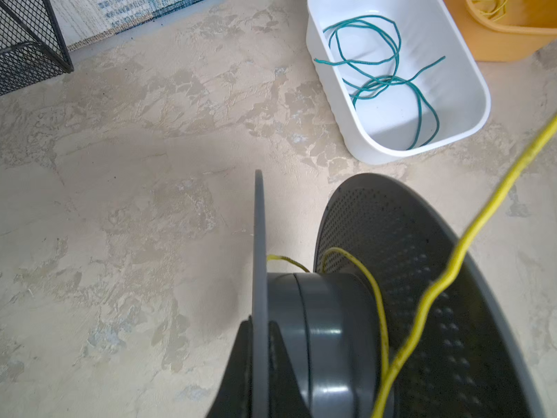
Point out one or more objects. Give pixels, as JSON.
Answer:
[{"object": "yellow cable", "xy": [476, 223]}, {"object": "green cable", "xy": [394, 77]}]

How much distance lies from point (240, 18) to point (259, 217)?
0.38m

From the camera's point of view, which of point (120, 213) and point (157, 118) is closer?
point (120, 213)

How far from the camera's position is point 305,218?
12.15 inches

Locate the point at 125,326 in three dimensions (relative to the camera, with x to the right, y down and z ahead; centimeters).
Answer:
(-18.2, 13.0, 26.9)

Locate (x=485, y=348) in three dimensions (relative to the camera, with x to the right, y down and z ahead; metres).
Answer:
(0.063, 0.040, 0.078)

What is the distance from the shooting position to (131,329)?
269mm

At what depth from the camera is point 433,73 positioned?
0.33 metres

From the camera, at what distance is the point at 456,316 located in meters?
0.09

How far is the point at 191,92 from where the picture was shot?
0.32 meters

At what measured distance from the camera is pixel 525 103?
36.6 cm

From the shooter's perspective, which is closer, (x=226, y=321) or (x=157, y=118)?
(x=226, y=321)

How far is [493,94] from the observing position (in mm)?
364

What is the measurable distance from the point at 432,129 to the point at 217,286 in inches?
13.74

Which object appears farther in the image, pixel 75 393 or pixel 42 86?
pixel 42 86

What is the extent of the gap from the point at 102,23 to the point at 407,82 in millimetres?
452

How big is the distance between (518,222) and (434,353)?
0.35 m

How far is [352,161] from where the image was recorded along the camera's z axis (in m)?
0.33
